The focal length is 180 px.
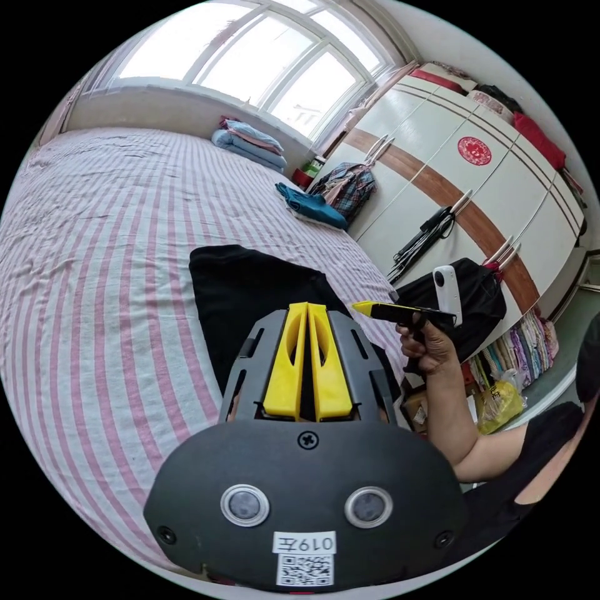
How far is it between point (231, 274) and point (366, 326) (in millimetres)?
365

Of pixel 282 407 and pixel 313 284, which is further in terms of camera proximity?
pixel 313 284

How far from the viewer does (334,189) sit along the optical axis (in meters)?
1.45

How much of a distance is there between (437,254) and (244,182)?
146.7cm

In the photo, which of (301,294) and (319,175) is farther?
(319,175)

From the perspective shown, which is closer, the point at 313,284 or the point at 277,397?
the point at 277,397

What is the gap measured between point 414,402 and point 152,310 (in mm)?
1861

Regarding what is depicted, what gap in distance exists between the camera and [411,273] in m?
1.33

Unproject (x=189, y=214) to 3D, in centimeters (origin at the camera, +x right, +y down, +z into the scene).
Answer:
(-27.0, -21.4, 33.7)

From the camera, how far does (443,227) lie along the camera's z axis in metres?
1.05

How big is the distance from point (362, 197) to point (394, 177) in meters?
0.39

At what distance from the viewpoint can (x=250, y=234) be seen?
42.8 cm

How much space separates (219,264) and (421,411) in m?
1.85

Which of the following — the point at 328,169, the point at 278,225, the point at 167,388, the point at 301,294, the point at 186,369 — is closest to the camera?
the point at 167,388

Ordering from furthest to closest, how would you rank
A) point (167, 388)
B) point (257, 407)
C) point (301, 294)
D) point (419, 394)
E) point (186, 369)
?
1. point (419, 394)
2. point (301, 294)
3. point (186, 369)
4. point (167, 388)
5. point (257, 407)

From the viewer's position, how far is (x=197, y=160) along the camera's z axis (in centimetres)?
57.9

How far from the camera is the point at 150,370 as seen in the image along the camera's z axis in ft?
0.47

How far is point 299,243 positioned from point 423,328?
1.453 feet

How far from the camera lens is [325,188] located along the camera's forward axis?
154.3 centimetres

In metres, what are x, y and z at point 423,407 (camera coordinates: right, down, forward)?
(1.078, 0.922, 1.177)

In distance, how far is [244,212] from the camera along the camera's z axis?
49.5 cm

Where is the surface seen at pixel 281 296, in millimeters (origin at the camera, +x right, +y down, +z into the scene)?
(-36, -13, 307)

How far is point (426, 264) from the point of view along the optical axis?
1234mm
